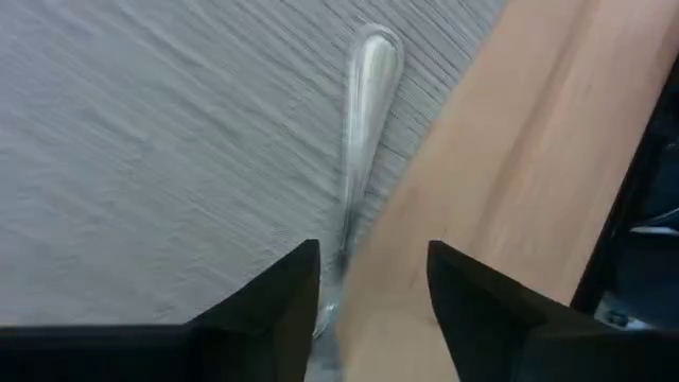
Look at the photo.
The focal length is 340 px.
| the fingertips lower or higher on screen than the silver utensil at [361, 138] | lower |
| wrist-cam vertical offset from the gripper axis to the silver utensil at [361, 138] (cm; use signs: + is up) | +3 |
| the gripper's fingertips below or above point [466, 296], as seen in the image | above |
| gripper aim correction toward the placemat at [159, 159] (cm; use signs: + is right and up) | -7, +3 |
